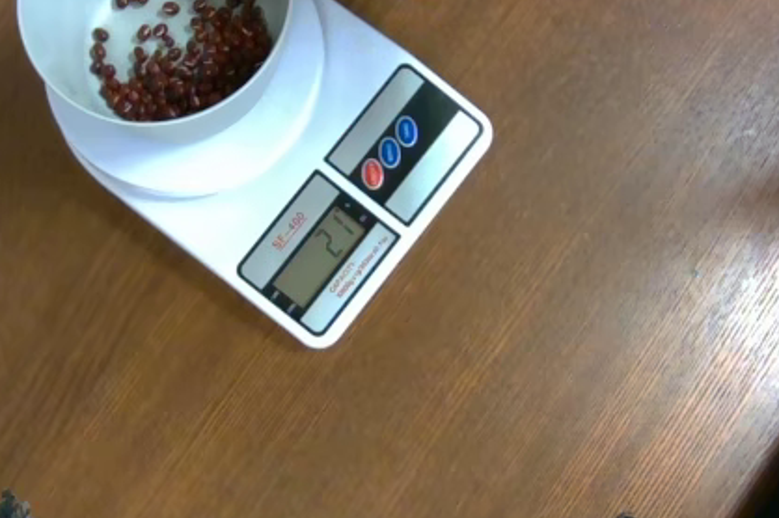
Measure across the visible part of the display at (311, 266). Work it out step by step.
True size ≈ 5.2 cm
Edge pixels: (289, 296), (351, 216)
Apparent size = sqrt((351 - 289)^2 + (296 - 216)^2) = 101 px
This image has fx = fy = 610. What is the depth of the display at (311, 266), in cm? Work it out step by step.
Depth = focal length * true size / apparent size = 610 * 5.2 / 101 = 31.4 cm
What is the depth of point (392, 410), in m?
0.319
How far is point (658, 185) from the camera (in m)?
0.326
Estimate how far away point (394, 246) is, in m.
0.313
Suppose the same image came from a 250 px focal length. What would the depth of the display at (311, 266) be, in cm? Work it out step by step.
Depth = focal length * true size / apparent size = 250 * 5.2 / 101 = 12.9 cm
